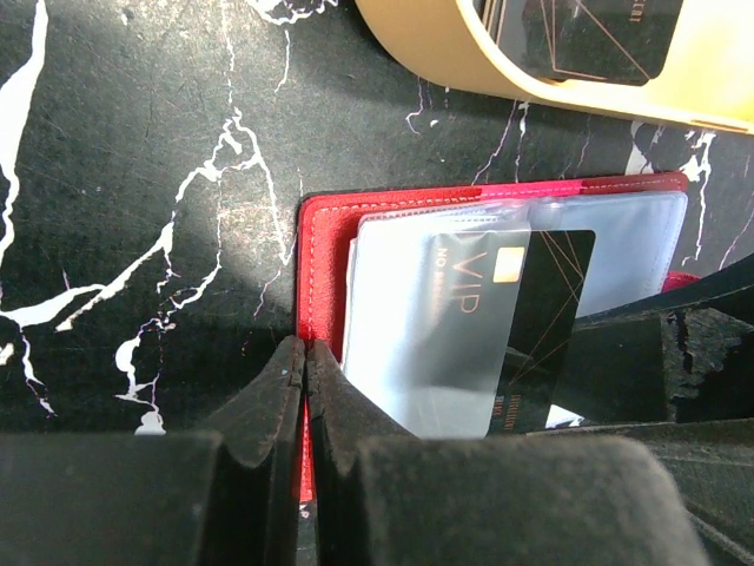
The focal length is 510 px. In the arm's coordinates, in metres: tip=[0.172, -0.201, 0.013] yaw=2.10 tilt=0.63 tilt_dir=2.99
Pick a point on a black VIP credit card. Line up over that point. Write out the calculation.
Black VIP credit card: pixel (593, 40)
Spot straight below the gripper: (300, 345)
Error right in the picture ~ 0.059 m
Error up in the picture ~ 0.081 m
Picture right, in the arm's axes = (cos(yaw), sin(yaw)) = (cos(2.10), sin(2.10)) = (-0.505, 0.863)
Picture up, in the arm's axes = (-sin(yaw), cos(yaw)) = (-0.863, -0.505)
Move = error right * picture right + error up * picture up = 0.059 * (-0.505, 0.863) + 0.081 * (-0.863, -0.505) = (-0.100, 0.010) m
New position = tip + move = (0.172, -0.201) + (-0.100, 0.010) = (0.072, -0.191) m
Distance to move = sqrt((-0.100)**2 + 0.010**2) = 0.100 m
Lined up before the move (within 0.02 m)? 0.100 >= 0.02, so no
